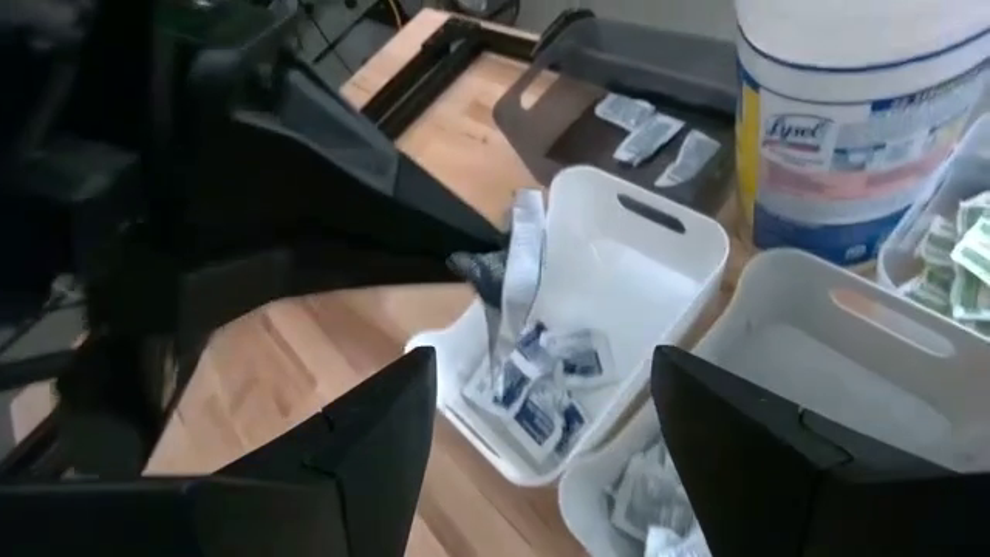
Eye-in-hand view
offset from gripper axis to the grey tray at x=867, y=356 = Right 20.2 cm, down 9.0 cm
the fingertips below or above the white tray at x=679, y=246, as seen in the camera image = Below
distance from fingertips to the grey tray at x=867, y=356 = 27.4 cm
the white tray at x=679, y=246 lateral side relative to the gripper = Right
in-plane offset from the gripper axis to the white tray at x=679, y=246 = Right 11.2 cm, down 4.7 cm
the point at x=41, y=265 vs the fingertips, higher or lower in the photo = Higher
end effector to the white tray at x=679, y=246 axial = 24.0 cm
